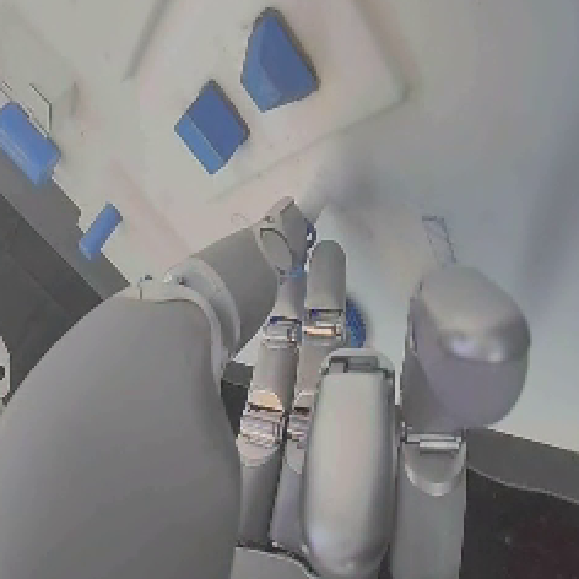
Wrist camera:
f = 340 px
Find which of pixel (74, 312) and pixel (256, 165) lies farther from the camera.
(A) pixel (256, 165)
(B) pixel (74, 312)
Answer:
B
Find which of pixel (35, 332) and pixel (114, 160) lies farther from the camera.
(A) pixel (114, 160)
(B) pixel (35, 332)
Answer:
B
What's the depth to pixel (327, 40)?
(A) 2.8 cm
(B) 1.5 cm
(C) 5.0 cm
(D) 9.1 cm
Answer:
D
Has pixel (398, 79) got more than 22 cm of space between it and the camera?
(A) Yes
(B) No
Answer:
B
